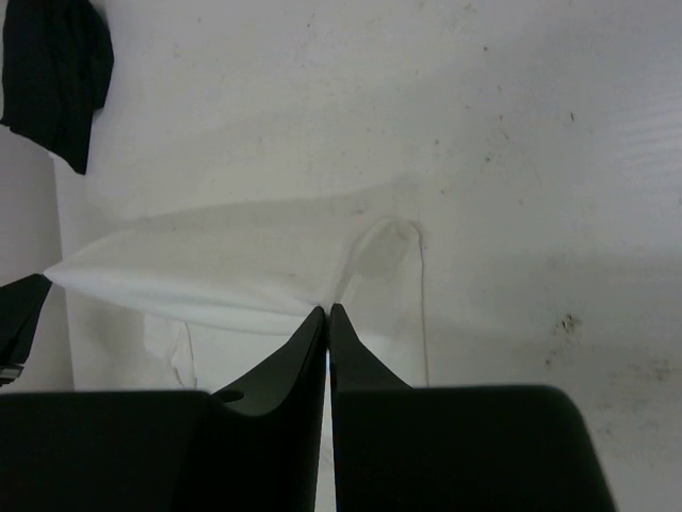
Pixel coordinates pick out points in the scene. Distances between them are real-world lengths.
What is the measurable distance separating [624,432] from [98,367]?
61.3 centimetres

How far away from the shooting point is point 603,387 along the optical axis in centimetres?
15.7

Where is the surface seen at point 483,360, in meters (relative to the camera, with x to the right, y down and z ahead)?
(0.063, 0.045, 0.189)

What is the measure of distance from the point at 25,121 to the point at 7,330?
13.43 inches

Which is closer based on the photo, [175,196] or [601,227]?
[601,227]

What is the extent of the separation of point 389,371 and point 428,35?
170 millimetres

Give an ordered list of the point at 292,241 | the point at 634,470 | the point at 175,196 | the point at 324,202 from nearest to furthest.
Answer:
the point at 634,470 < the point at 324,202 < the point at 292,241 < the point at 175,196

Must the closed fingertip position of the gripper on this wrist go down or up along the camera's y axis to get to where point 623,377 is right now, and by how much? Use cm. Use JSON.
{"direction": "down", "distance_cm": 2.4}

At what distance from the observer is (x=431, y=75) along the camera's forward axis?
0.645 feet

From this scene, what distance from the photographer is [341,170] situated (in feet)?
0.785

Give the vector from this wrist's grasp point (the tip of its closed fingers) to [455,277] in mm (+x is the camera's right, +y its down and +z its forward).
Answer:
(57, -11, 46)

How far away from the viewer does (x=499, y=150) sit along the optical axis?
0.178 m

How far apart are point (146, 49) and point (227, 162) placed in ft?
0.600

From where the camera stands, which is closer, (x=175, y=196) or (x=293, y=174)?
(x=293, y=174)

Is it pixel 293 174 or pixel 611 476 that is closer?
pixel 611 476

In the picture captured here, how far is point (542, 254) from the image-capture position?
16.8 centimetres

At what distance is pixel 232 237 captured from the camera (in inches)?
12.54

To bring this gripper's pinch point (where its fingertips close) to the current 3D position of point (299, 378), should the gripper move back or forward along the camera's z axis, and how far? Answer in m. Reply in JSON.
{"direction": "back", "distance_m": 0.064}

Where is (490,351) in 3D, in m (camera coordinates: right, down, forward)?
(0.066, 0.041, 0.186)

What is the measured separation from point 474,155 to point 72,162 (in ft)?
1.787

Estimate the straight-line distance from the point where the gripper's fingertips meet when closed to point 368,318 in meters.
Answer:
0.087

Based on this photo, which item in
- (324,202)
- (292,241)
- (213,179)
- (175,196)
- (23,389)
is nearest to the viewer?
(324,202)

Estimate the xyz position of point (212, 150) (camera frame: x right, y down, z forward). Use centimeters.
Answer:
(-10.3, -8.6, 33.0)

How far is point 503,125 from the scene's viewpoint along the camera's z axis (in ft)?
0.576

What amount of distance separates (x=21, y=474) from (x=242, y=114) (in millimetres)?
299

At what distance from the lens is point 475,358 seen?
0.628 feet

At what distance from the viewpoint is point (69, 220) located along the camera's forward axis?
0.607 metres
